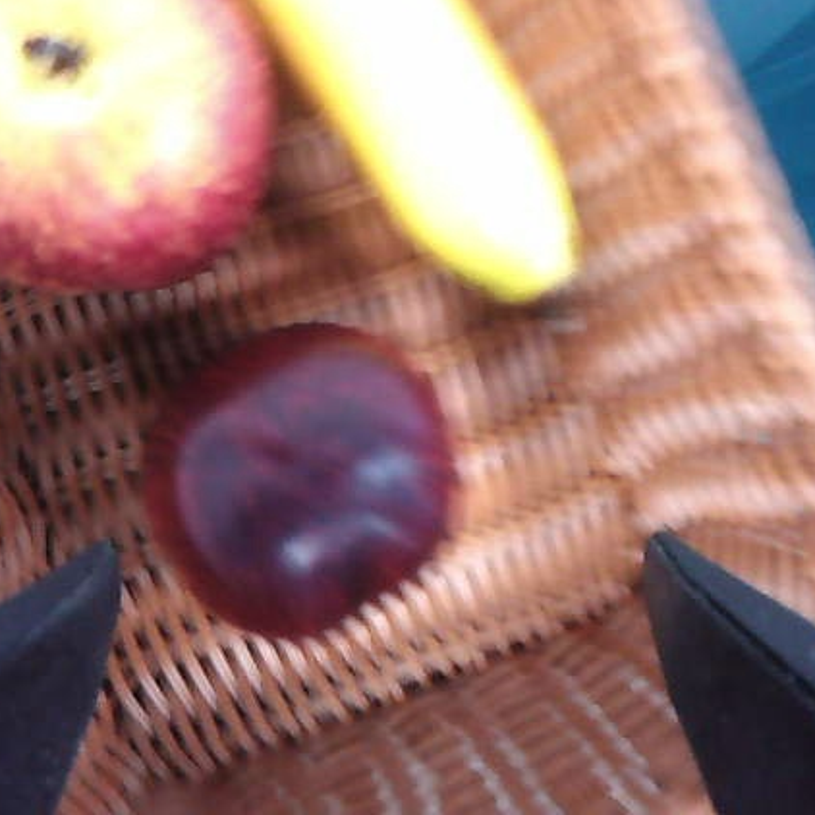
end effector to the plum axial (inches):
1
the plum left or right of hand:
left
